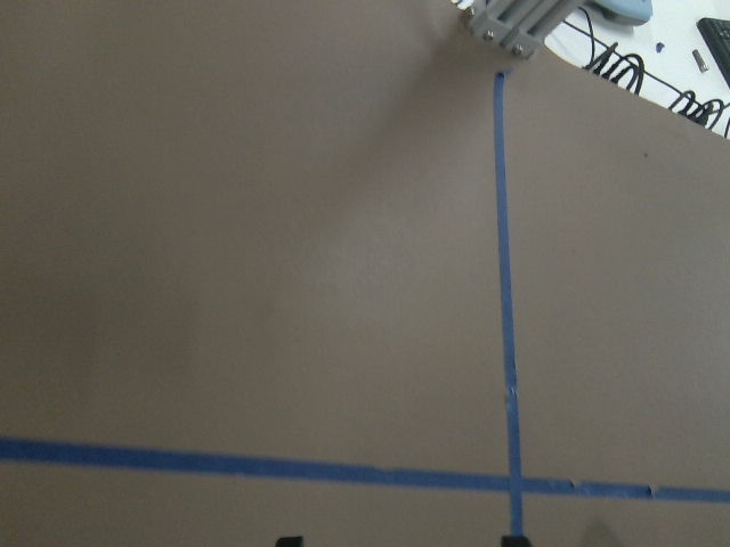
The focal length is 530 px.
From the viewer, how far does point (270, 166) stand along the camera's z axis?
13.15 inches

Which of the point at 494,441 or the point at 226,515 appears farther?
the point at 494,441

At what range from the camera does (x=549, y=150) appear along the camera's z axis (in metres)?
0.461

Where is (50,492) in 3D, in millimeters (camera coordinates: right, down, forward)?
(-138, 95, 232)

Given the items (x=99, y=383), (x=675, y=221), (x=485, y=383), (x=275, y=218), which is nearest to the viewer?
(x=99, y=383)

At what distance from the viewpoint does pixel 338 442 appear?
296 mm

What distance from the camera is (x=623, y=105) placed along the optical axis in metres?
0.538

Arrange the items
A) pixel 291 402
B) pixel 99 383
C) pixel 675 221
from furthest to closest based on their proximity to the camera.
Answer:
pixel 675 221 > pixel 291 402 > pixel 99 383

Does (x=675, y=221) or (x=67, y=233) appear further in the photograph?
(x=675, y=221)

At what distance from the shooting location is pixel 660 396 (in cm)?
42.4

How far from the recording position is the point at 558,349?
1.285 feet

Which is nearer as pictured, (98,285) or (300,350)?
(98,285)

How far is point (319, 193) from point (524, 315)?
173mm

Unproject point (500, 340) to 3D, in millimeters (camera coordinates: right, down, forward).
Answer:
(94, 44, 370)

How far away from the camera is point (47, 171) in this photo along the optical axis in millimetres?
275

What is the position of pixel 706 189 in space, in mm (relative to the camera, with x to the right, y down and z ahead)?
(359, -92, 556)

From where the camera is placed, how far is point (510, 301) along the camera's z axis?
386 mm

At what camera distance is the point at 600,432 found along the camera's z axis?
383 millimetres

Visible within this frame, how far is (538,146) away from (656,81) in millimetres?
471

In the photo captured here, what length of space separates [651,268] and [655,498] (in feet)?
0.640

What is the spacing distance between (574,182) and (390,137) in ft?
0.595

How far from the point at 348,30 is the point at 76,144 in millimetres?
217

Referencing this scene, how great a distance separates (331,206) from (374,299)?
0.066m
